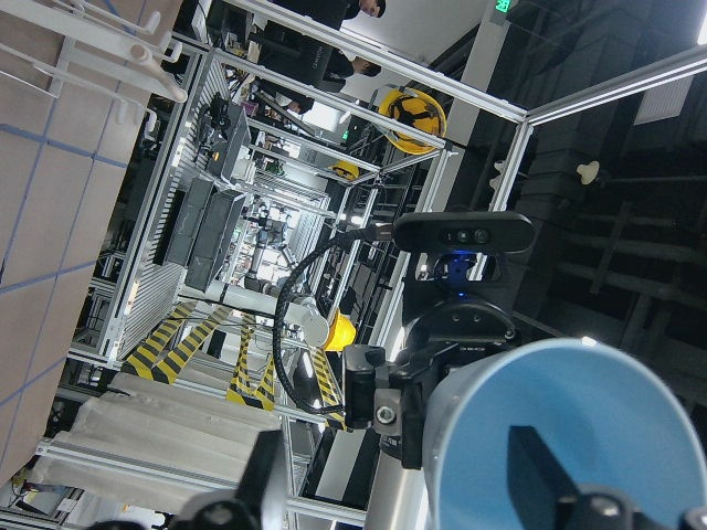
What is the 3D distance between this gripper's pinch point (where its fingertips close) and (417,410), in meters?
0.067

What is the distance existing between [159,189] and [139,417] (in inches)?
65.49

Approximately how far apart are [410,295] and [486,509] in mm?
164

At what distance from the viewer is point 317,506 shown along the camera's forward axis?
1.546m

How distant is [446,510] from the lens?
7.16 inches

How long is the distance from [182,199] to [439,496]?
186.2 centimetres

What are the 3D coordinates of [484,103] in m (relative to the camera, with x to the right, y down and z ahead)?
(0.312, -0.400, 1.250)

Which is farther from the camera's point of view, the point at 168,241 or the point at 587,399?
the point at 168,241

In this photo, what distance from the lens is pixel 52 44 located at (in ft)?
2.265

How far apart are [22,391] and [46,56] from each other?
2.231 feet

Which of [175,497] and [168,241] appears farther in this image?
[175,497]

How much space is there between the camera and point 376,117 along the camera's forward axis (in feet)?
5.682

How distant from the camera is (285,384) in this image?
0.382 m

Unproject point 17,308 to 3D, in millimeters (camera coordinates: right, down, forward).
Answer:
(-577, 70, 868)

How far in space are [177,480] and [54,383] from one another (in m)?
0.476

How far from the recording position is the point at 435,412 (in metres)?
0.211

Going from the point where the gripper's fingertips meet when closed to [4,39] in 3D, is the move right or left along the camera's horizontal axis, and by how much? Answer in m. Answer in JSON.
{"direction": "left", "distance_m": 0.414}

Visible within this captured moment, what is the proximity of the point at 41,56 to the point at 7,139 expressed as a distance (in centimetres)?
11.9

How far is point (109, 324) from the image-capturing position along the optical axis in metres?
1.752

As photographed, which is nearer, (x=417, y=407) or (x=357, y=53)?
(x=417, y=407)

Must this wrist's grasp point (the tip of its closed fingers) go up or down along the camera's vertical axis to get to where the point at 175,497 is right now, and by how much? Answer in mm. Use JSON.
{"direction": "down", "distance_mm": 869}

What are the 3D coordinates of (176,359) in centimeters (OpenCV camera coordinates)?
(-70.6, 36.1, 200.6)

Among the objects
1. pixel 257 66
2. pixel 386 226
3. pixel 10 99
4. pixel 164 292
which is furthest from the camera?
pixel 164 292

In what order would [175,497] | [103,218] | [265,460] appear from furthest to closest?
[175,497] > [103,218] > [265,460]

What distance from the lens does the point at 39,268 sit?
0.901 meters

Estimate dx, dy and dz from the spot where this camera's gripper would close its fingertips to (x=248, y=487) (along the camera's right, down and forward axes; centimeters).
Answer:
(-3.8, -0.6, -4.0)

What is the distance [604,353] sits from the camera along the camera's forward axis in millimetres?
185
